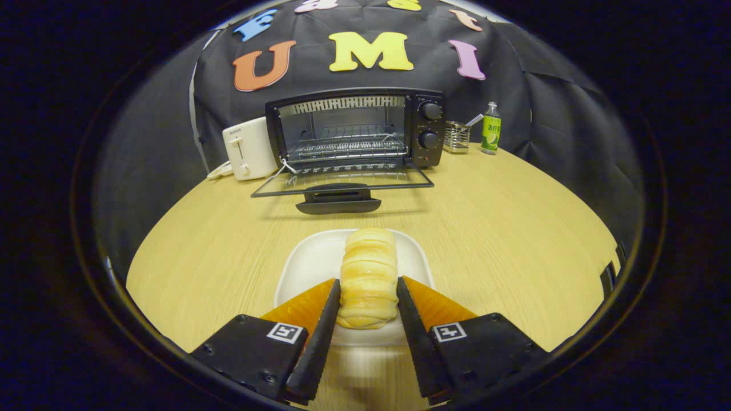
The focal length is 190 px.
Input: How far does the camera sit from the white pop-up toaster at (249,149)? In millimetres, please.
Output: 327
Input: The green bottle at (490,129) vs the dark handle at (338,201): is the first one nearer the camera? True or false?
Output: false
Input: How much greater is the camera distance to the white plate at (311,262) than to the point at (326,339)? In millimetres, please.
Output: 108
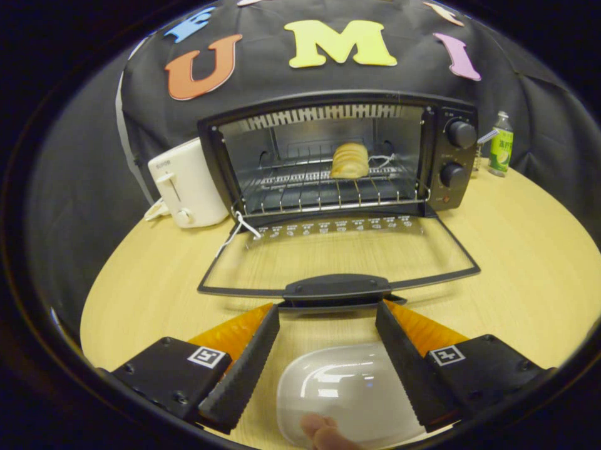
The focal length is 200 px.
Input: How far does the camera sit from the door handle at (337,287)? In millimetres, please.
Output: 144
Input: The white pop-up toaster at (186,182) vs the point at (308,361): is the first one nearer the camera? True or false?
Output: false
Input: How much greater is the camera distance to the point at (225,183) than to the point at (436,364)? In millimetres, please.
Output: 195
